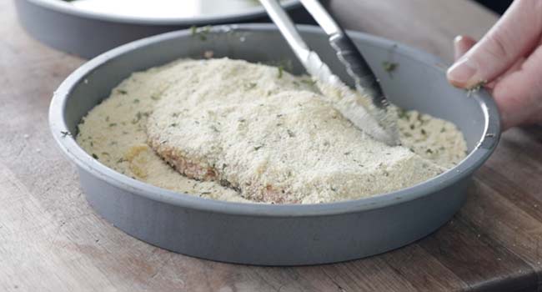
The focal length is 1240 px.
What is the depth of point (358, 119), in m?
0.715
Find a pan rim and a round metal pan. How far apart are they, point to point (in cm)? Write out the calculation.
Pan rim: pixel (256, 207), depth: about 61.5 cm
Round metal pan: pixel (276, 221), depth: about 62.3 cm
Offset in the image plane: about 1.3 cm
Depth offset = 62.3 - 61.5 = 0.8 cm
Straight-line distance = sqrt(offset in the image plane^2 + depth offset^2) = sqrt(1.3^2 + 0.8^2) = 1.5 cm
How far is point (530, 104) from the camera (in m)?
0.767
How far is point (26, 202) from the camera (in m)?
0.696
